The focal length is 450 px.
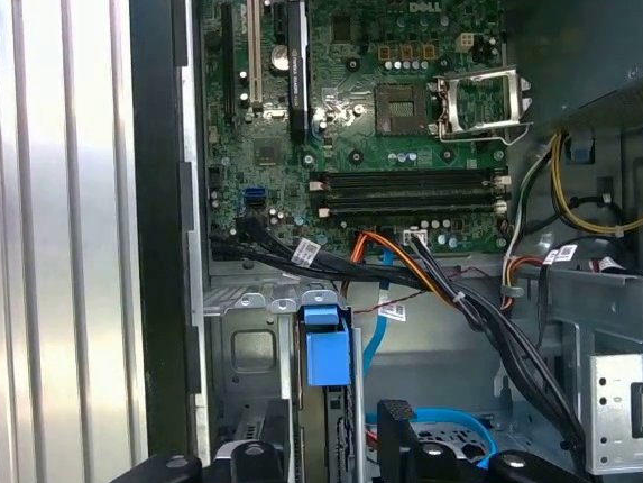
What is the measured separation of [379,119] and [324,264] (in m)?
0.141

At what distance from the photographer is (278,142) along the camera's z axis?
0.357 meters

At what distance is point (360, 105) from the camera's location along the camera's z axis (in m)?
0.362

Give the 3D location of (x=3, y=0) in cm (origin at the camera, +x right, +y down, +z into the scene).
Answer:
(-26.5, -20.1, 36.3)

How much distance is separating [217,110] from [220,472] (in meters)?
0.303

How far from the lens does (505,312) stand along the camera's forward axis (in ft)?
1.124

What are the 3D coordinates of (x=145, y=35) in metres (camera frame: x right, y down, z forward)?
(-0.079, -0.092, 0.197)

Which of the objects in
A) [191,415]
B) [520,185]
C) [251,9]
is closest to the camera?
[191,415]

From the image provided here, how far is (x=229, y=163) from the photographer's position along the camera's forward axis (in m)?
0.354

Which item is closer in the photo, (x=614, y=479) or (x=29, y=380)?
(x=614, y=479)

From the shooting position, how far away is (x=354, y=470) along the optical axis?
22.9cm

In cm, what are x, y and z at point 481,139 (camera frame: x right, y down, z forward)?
(12.7, -8.1, 35.7)

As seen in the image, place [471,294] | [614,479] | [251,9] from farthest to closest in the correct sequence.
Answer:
[251,9] → [471,294] → [614,479]

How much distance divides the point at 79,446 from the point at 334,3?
0.425 m

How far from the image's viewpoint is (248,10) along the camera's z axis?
347mm

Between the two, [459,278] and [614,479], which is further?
[459,278]

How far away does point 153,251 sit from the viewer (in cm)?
19.7

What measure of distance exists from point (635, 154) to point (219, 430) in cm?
41.7

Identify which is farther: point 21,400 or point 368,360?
point 21,400

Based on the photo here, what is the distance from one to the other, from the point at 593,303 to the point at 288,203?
0.220 metres

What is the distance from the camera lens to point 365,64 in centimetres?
36.5

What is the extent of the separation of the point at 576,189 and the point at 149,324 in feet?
1.189

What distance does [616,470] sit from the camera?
22.6cm
